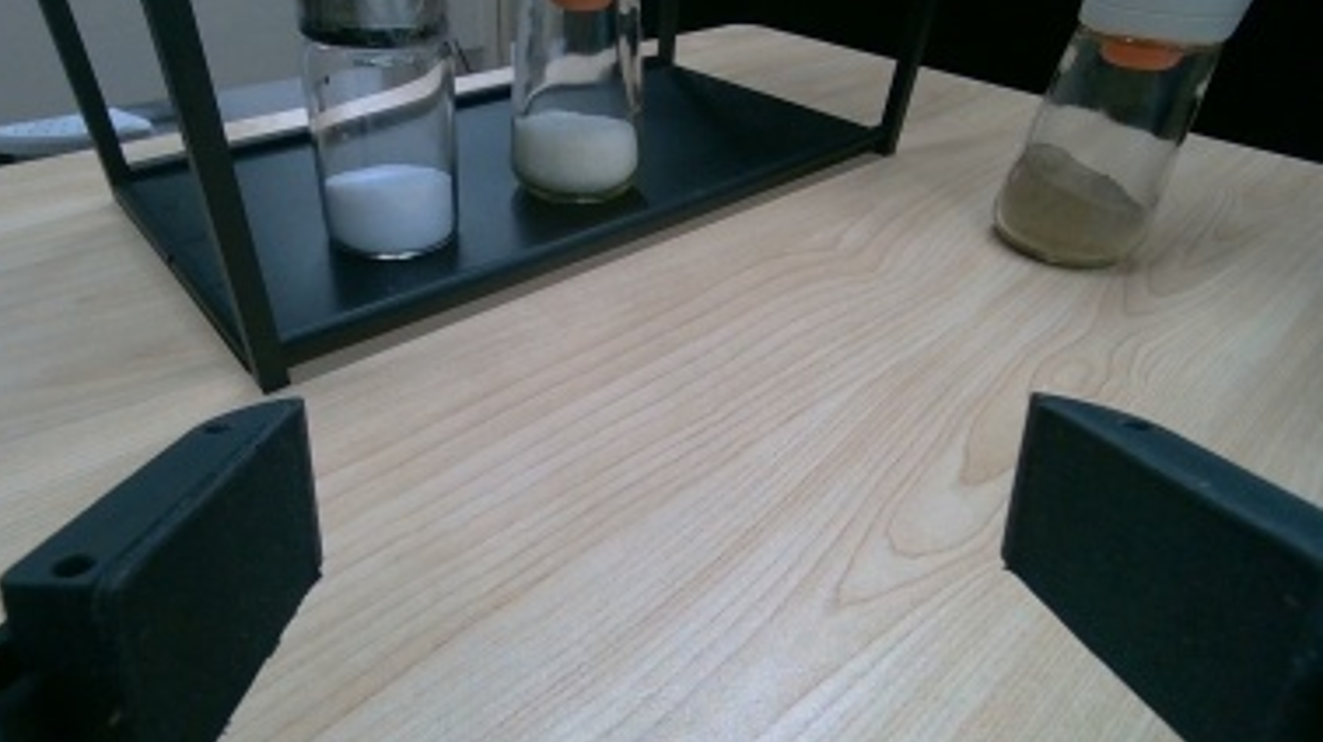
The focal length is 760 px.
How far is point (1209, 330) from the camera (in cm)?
34.6
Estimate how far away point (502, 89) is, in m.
0.567
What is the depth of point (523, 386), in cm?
29.7
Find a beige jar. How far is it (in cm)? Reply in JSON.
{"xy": [1114, 134], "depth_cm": 34.8}
